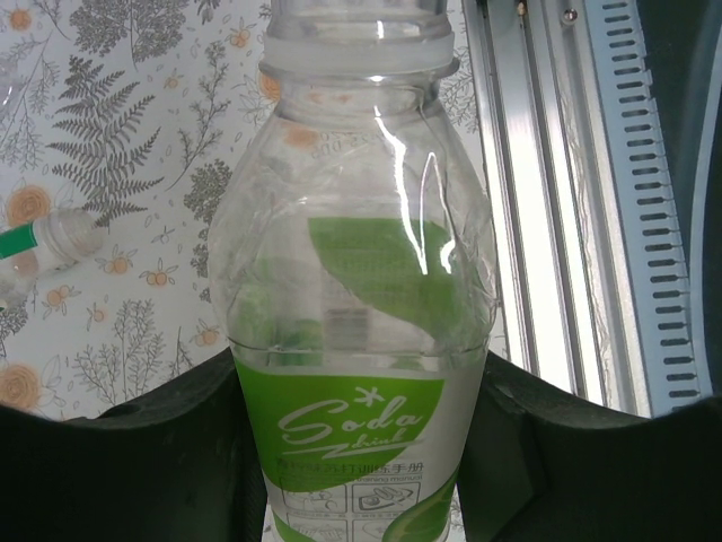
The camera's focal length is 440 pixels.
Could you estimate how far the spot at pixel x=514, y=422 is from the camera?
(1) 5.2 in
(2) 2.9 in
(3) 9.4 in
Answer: (2)
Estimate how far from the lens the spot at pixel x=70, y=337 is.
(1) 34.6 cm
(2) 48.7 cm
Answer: (1)
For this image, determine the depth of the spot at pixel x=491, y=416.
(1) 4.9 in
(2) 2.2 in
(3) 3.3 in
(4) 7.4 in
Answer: (3)
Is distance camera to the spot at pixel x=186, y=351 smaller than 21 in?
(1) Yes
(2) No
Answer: (1)
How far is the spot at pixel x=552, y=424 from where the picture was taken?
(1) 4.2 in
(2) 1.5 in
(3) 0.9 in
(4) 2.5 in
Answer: (4)
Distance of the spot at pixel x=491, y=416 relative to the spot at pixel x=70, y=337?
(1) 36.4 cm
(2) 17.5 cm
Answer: (1)
